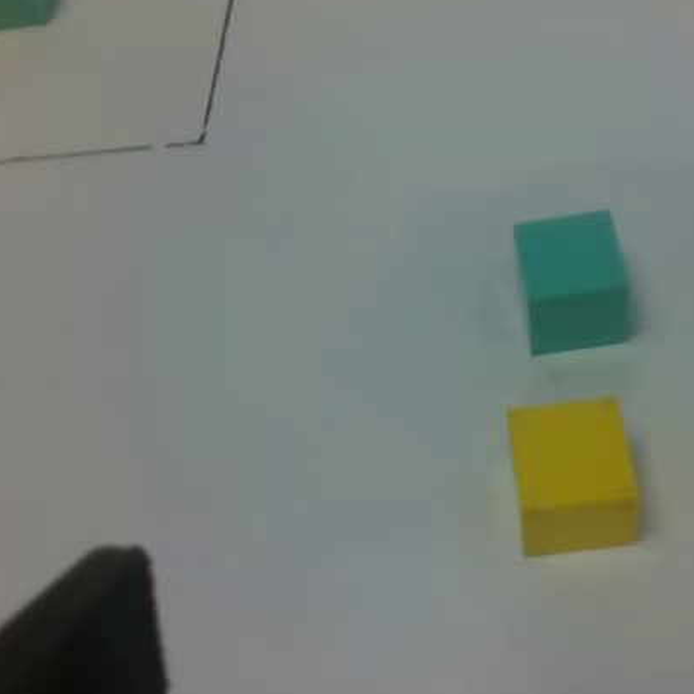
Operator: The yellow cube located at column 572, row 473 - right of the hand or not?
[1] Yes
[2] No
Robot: 1
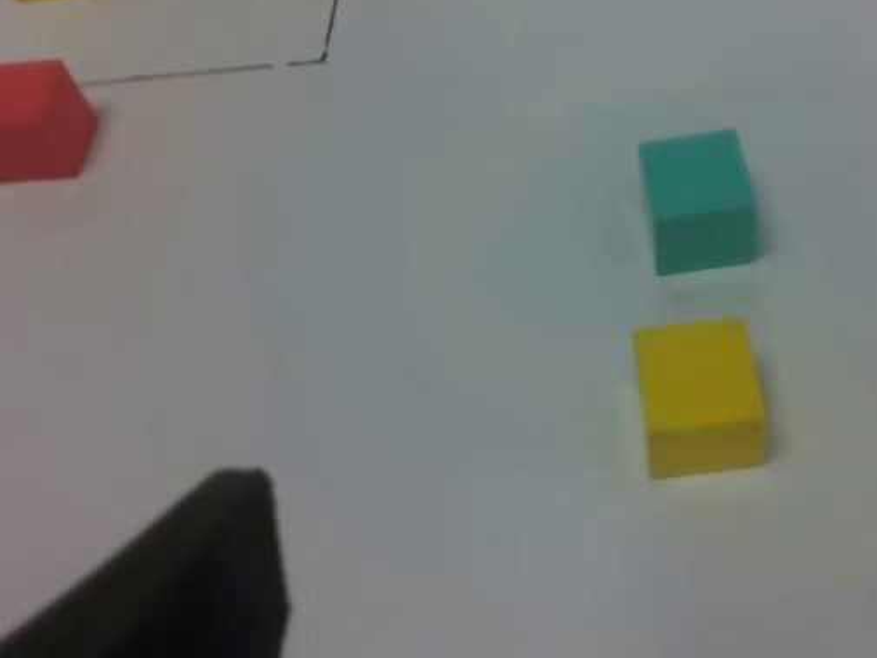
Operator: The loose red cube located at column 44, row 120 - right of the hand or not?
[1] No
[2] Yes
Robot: 1
